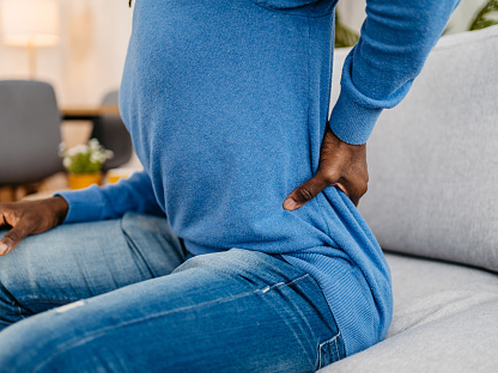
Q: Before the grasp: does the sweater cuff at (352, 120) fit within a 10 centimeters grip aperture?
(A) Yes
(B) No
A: (A)
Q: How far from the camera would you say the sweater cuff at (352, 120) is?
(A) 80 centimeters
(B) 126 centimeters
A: (B)
